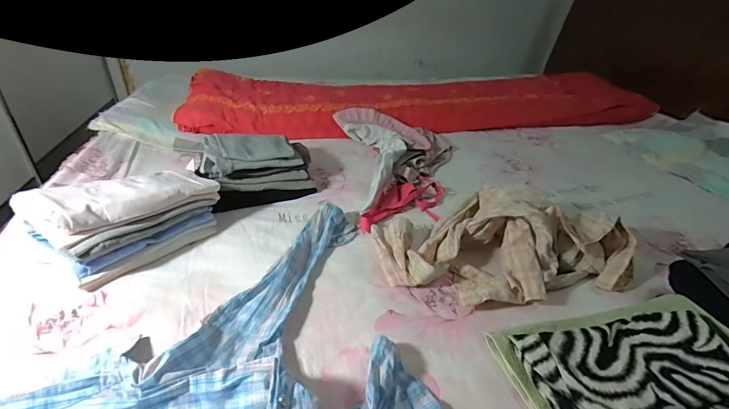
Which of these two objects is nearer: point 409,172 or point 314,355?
point 314,355

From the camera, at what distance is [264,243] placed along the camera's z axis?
0.695 metres

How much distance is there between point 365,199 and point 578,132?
96.2cm

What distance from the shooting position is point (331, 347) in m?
0.523

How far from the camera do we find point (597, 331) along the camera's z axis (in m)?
0.538

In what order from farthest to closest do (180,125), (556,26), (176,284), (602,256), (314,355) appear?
(556,26), (180,125), (602,256), (176,284), (314,355)

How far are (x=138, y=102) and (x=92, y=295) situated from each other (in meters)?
0.796

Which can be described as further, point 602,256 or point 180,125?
point 180,125

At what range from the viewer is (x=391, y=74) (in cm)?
209.1

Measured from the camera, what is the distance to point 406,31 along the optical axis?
6.463 ft

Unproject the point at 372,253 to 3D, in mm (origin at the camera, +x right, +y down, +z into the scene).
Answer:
(14, 95, 696)

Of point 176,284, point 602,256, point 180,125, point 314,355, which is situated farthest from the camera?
point 180,125

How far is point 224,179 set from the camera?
781 mm

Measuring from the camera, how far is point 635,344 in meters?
0.525

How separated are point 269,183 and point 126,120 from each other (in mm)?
520

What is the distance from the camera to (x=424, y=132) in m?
1.152

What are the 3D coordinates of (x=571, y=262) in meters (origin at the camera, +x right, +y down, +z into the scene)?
(0.382, 0.107, 0.672)

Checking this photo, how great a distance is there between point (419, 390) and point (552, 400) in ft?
0.532

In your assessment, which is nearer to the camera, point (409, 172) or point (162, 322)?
point (162, 322)

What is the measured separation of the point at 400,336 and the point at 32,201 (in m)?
0.602

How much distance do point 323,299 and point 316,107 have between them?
0.740 metres

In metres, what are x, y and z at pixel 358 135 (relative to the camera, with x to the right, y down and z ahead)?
(-0.020, -0.221, 1.142)

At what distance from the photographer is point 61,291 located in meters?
0.528
